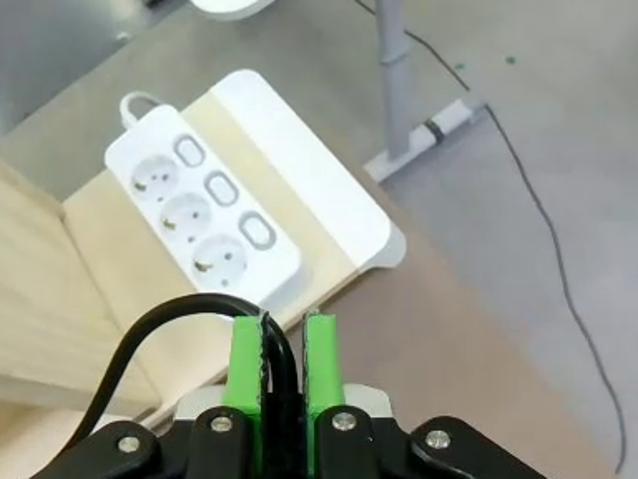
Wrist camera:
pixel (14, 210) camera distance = 37.1 centimetres
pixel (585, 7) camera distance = 153.6 centimetres
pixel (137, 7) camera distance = 181.9 centimetres
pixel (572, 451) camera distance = 40.2 centimetres
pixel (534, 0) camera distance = 156.8 centimetres
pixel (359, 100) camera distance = 156.4 centimetres
